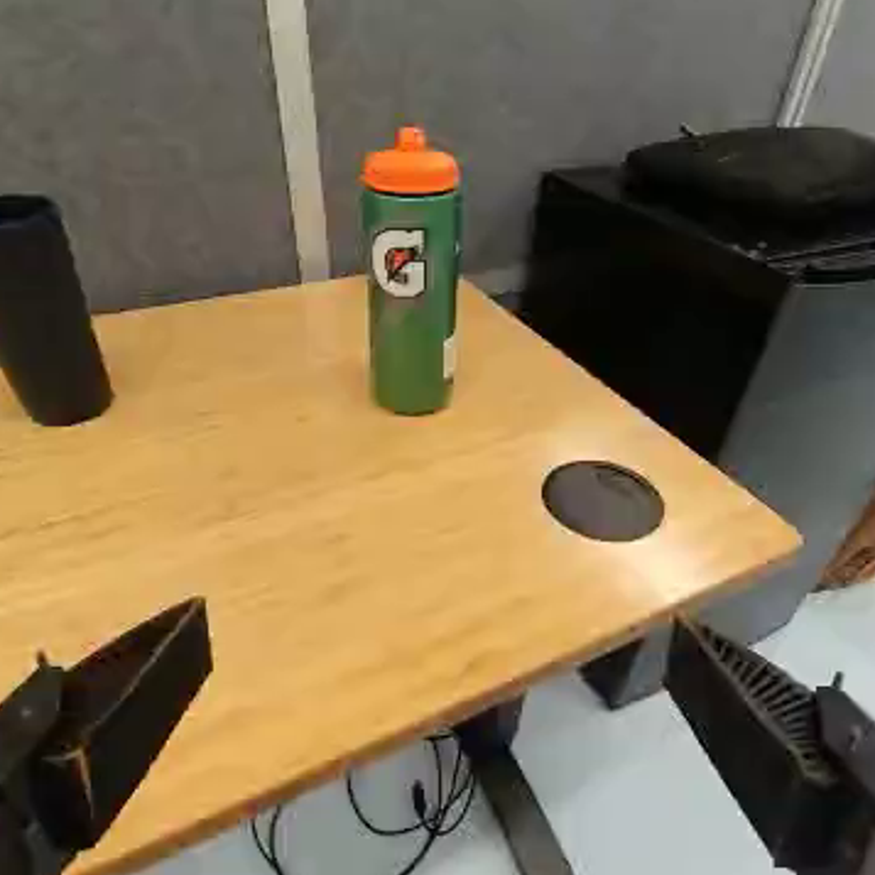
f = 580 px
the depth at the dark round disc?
About 44 centimeters from the camera.

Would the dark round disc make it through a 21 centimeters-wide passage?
Yes

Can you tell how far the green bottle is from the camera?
Roughly 41 centimeters from the viewpoint.

